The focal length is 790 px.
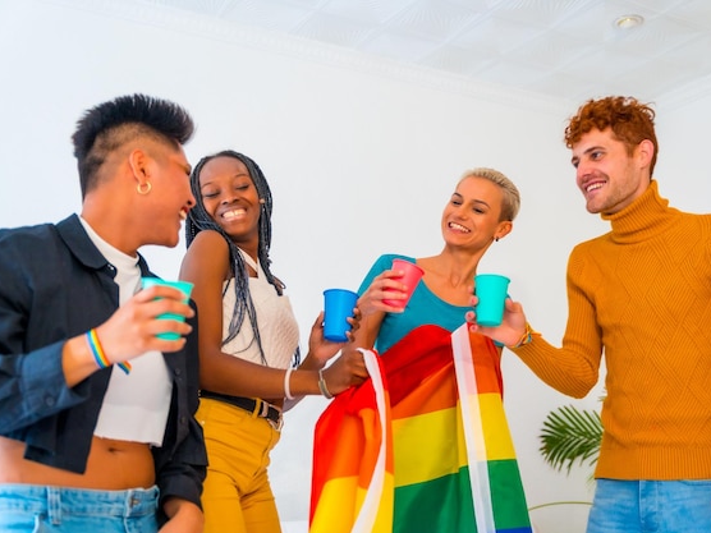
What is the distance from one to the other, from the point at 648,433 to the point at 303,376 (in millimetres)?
881

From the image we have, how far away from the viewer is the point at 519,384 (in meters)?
5.09

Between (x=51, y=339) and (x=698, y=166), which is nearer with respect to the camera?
(x=51, y=339)

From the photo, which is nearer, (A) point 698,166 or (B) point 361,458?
(B) point 361,458

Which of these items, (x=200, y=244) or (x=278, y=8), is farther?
(x=278, y=8)

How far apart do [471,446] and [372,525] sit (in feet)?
1.17

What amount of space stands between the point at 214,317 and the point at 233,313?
0.09m

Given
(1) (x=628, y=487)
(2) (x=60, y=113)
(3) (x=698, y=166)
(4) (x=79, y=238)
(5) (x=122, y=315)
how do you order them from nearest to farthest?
(5) (x=122, y=315) < (4) (x=79, y=238) < (1) (x=628, y=487) < (2) (x=60, y=113) < (3) (x=698, y=166)

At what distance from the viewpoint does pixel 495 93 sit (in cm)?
535

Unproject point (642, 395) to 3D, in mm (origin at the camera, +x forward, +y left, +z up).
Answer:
(2004, -732, -329)

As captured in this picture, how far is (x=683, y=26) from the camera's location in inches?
179

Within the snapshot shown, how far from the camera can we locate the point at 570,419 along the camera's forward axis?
4.91 m

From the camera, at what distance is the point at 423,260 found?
254cm

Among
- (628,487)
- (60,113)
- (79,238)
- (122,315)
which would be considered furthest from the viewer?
(60,113)

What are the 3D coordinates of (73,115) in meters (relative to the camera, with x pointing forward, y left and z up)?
(3.97, 1.41, 0.75)

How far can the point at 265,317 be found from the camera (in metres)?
2.18

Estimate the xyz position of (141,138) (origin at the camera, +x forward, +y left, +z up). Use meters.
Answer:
(1.67, 0.45, 0.27)

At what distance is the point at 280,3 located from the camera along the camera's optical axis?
426cm

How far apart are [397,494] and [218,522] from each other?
0.50 metres

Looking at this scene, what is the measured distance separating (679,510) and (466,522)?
0.53 m

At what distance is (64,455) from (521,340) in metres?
1.21

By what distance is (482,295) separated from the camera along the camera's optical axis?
1.96 m

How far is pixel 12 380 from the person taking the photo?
126 centimetres
